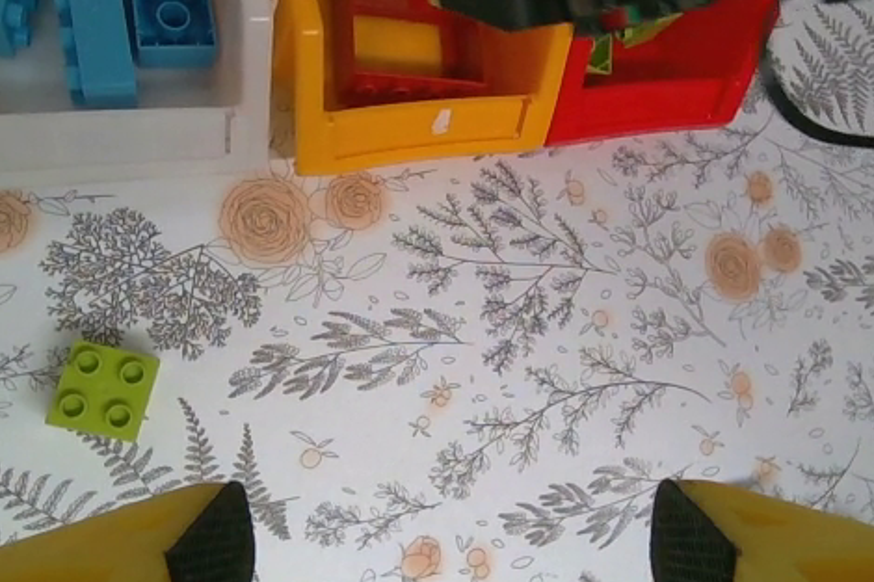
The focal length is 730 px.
Taking image rows numbered from the top, is the row of the green brick seen at (x=103, y=393) minus the row of the blue lego seen at (x=103, y=80) positive or negative?

positive

Would the blue lego seen at (x=103, y=80) be right of centre in a horizontally flipped copy of this image?

yes

Rejecting the object shown lower in the frame, which of the blue lego seen at (x=103, y=80) or the green brick seen at (x=103, y=393) would be chosen?

the blue lego

Would nudging the green brick seen at (x=103, y=393) a little to the left in the camera's view make the gap between the green brick seen at (x=103, y=393) and the gripper smaller or larger?

larger

